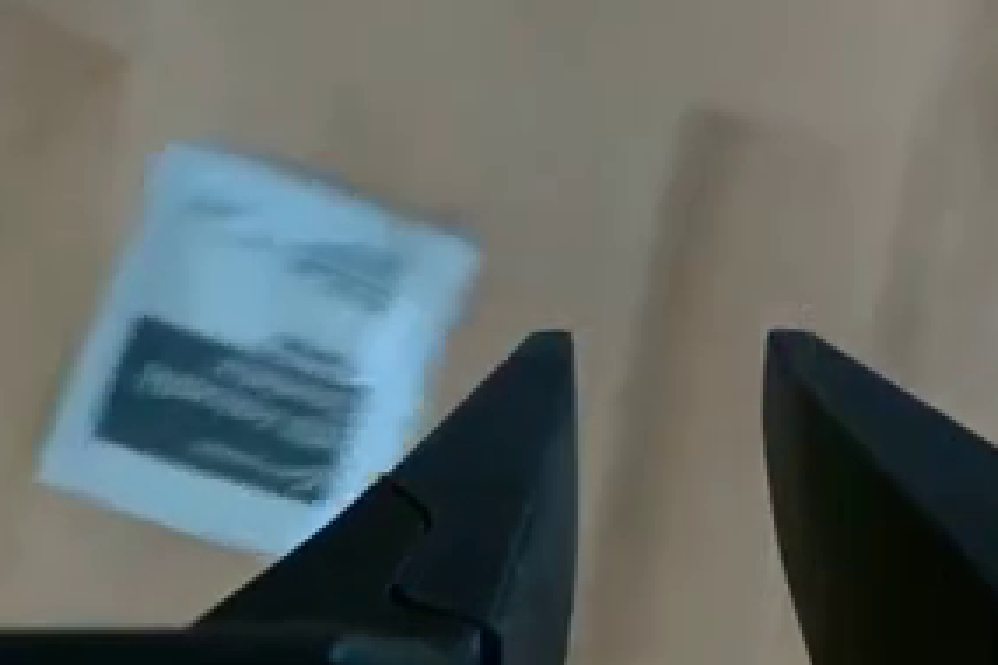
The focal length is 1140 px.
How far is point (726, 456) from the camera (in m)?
0.19
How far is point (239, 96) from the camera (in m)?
0.18
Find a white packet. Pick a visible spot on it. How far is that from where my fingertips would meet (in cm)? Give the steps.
Where the fingertips would meet: pixel (697, 397), depth: about 10.9 cm
White packet: pixel (285, 299), depth: about 17.8 cm
Forward = object depth - fingertip depth = 17.8 - 10.9 = 6.9 cm
Right of the fingertips: about -5.8 cm
Down from the fingertips: about -0.3 cm
Distance = sqrt(forward^2 + right^2 + down^2) = sqrt(6.9^2 + (-5.8)^2 + (-0.3)^2) = 9.0 cm
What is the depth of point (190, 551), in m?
0.18
